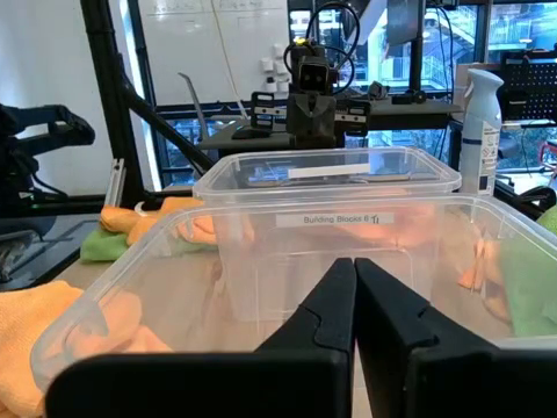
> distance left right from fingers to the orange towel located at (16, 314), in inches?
Left 10.8 in.
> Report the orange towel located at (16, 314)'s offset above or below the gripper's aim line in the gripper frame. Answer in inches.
Down 5.6 in.
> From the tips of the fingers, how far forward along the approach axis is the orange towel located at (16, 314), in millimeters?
175 mm.
